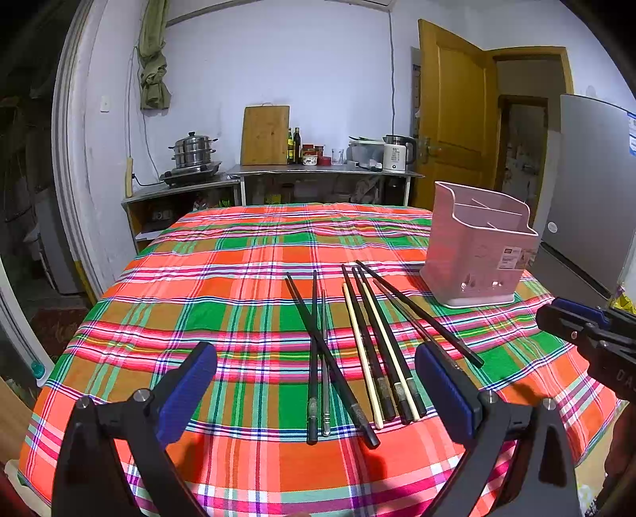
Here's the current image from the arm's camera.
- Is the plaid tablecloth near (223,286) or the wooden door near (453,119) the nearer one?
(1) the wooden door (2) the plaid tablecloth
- 2
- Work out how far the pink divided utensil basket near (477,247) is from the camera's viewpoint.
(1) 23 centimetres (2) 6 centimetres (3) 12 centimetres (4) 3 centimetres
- 1
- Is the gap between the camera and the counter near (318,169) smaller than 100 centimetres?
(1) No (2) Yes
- 1
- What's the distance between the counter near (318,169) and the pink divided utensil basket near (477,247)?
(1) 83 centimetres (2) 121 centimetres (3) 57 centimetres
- 2
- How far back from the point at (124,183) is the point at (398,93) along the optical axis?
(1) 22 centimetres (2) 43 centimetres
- 2
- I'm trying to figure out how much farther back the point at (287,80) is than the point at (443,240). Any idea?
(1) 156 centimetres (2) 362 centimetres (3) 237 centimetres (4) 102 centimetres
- 4
